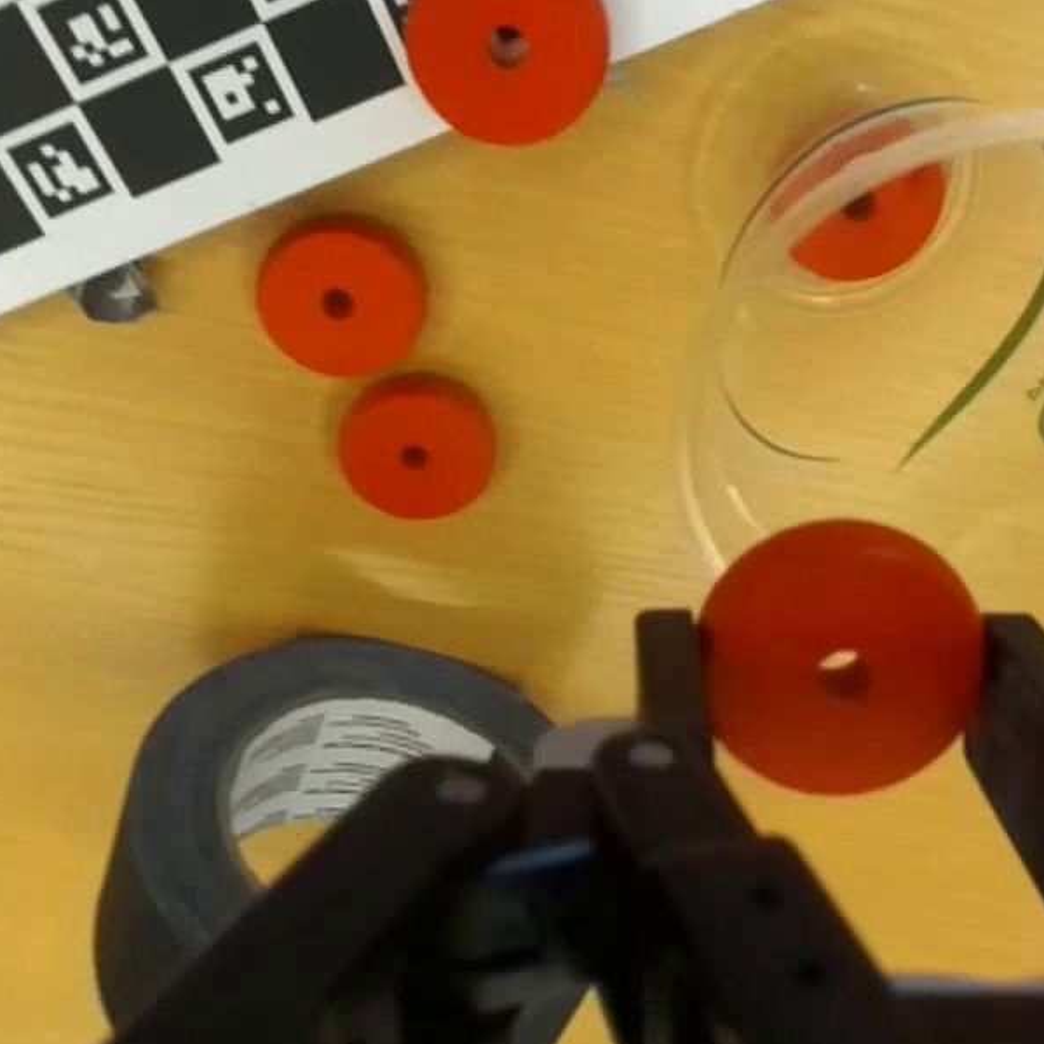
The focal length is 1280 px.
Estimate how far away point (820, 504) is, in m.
0.33
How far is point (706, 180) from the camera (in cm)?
28.0
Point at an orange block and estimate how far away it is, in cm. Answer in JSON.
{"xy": [839, 720], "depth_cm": 16.5}
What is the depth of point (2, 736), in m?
0.36
